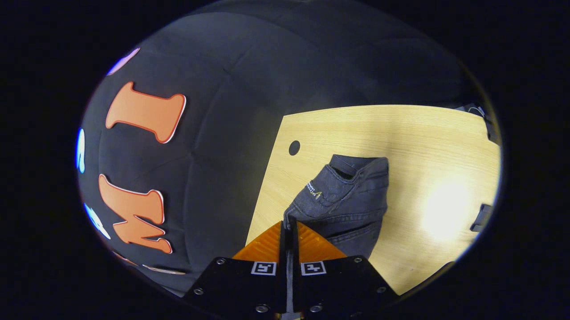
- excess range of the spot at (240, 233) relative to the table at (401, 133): 0.354 meters
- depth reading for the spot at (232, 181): 0.494 meters
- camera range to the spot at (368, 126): 0.288 meters
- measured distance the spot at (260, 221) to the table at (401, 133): 0.583 meters
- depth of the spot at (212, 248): 0.475 meters
